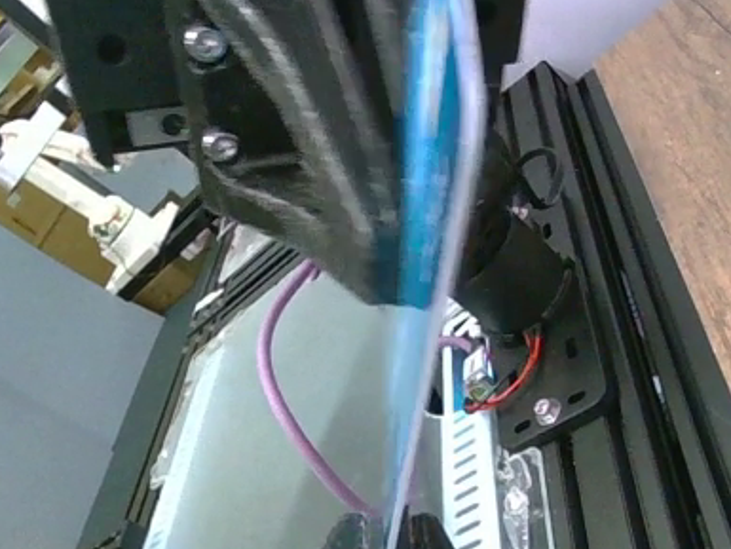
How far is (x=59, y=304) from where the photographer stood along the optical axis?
3.908 metres

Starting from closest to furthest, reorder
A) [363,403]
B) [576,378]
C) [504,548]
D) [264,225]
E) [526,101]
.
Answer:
[264,225] → [504,548] → [576,378] → [363,403] → [526,101]

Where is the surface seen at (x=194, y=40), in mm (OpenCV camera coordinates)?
(-31, -43, 136)

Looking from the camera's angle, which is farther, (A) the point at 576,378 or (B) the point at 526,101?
(B) the point at 526,101

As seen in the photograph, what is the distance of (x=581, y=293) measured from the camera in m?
0.427

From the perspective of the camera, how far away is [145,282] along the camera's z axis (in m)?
1.398

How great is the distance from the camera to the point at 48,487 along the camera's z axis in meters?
3.312

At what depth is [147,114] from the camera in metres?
0.171

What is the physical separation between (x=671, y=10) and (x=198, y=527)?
57.1 cm

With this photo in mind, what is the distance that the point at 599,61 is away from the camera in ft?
1.965

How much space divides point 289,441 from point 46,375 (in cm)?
341.0

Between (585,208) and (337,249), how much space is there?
16.09 inches

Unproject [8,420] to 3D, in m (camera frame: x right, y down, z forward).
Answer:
(-1.636, 0.671, 3.384)

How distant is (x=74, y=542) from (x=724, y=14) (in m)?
3.407

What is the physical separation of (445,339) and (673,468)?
0.199 m

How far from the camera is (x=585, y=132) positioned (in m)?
0.558

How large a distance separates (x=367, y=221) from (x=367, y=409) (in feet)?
1.519

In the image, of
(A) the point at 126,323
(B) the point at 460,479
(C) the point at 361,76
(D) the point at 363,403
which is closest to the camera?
(C) the point at 361,76

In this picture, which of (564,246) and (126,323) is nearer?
(564,246)

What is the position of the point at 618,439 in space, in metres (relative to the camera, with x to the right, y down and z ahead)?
(0.125, 0.082, 0.362)

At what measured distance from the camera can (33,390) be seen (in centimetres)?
355.1

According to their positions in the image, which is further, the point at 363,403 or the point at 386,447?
the point at 363,403

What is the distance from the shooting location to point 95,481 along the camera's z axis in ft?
11.359
